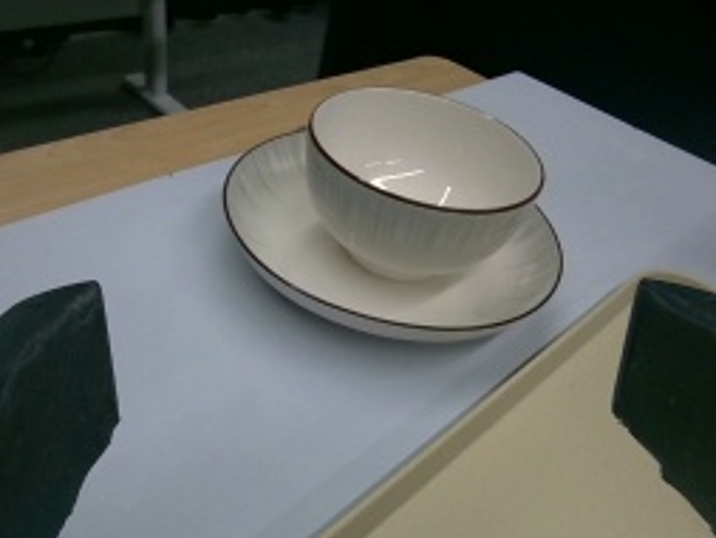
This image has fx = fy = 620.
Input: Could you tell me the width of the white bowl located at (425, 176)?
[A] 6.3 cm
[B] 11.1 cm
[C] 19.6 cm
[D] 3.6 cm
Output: [B] 11.1 cm
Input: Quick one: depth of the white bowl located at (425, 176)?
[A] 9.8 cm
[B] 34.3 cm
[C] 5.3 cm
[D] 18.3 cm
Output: [B] 34.3 cm
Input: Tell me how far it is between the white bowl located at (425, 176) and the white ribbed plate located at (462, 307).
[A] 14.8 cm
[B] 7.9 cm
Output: [B] 7.9 cm
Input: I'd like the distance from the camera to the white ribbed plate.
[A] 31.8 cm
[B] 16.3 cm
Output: [A] 31.8 cm
